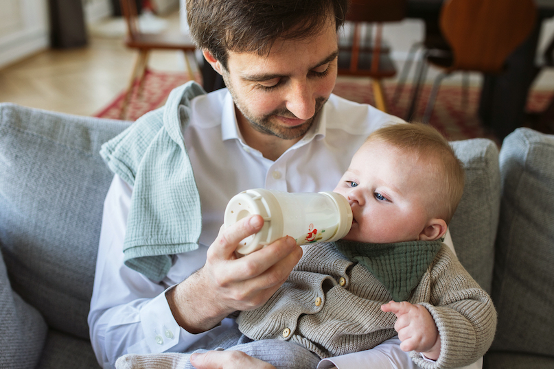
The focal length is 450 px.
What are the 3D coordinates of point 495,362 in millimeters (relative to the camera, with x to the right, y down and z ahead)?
(624, 509, 1300)

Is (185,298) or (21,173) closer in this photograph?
(185,298)

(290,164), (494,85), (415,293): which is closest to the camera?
(415,293)

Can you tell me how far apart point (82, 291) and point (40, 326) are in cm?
13

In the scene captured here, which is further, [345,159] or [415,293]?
[345,159]

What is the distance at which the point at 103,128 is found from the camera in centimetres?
129

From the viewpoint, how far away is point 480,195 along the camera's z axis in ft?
4.11

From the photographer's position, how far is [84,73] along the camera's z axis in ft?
16.5

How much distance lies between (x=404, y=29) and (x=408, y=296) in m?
5.43

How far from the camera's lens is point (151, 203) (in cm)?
109

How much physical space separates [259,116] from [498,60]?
2877mm

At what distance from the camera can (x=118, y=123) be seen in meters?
1.32

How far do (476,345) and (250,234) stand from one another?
20.1 inches

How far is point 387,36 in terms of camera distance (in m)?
5.78

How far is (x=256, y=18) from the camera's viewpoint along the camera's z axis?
0.91 metres

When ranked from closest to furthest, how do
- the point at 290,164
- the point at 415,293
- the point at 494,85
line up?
the point at 415,293 < the point at 290,164 < the point at 494,85

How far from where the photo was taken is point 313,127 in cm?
121

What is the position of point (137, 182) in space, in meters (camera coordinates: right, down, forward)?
(-0.33, -0.01, 1.09)

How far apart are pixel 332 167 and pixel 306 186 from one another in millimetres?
95

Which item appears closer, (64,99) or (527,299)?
(527,299)

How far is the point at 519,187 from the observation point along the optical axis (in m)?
1.30

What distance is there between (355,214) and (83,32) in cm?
603

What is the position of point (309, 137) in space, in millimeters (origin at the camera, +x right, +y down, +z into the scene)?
(84, -122, 1185)
